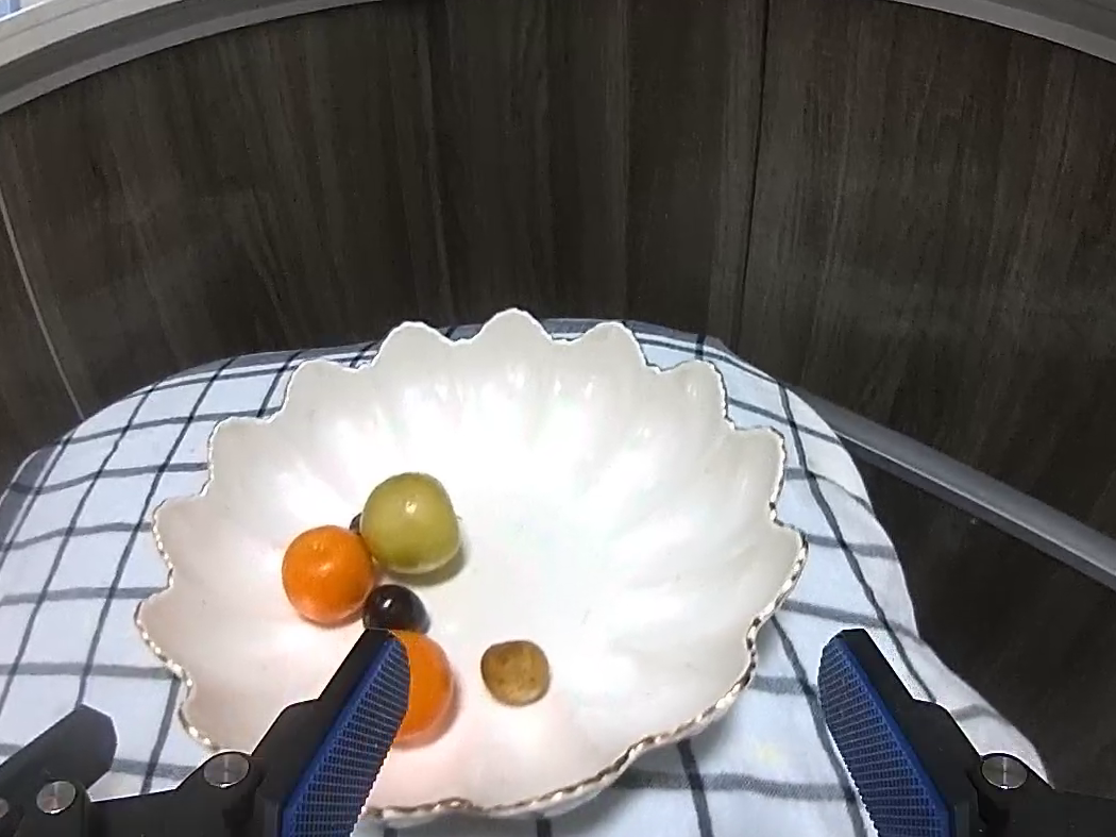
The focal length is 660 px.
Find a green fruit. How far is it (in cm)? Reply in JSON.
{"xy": [411, 522], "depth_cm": 28.0}
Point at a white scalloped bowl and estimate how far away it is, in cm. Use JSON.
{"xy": [658, 469], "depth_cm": 33.5}
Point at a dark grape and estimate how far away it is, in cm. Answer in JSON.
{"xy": [395, 608], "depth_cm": 26.3}
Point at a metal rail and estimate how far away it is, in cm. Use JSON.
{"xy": [1082, 539], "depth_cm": 39.5}
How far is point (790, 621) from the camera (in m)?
0.283
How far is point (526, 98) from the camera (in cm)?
53.0
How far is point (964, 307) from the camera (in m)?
0.386
